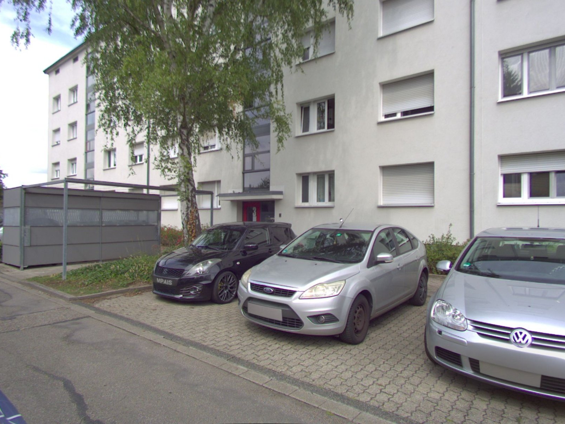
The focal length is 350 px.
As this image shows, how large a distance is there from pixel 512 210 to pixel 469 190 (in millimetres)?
1132

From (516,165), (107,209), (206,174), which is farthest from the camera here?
(206,174)

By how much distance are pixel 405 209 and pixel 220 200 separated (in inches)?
309

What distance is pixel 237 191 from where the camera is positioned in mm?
15861

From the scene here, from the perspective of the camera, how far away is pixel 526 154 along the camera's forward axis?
32.2 ft

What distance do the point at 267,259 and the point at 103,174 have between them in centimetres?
2225

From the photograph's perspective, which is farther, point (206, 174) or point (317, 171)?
point (206, 174)

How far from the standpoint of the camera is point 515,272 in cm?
502

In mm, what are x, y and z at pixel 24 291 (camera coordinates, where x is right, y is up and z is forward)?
(-5396, -1619, 7095)

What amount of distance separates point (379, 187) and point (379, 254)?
7.44 metres

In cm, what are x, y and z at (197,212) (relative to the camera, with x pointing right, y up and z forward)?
(-220, -2, 897)

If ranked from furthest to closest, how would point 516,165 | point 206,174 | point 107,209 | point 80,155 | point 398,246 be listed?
point 80,155 → point 206,174 → point 107,209 → point 516,165 → point 398,246

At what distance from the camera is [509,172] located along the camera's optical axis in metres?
10.00

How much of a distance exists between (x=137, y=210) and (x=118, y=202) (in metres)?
0.76

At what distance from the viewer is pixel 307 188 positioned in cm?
1419

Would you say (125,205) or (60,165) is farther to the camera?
(60,165)

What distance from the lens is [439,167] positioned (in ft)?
35.5

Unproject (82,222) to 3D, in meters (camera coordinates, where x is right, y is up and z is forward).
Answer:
(-6.32, -0.31, 10.79)

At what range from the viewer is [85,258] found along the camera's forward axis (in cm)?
1091

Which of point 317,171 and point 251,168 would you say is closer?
point 317,171

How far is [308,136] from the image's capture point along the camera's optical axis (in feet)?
44.7

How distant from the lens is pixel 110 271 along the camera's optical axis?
7.86m

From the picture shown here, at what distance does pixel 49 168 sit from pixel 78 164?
5.73m
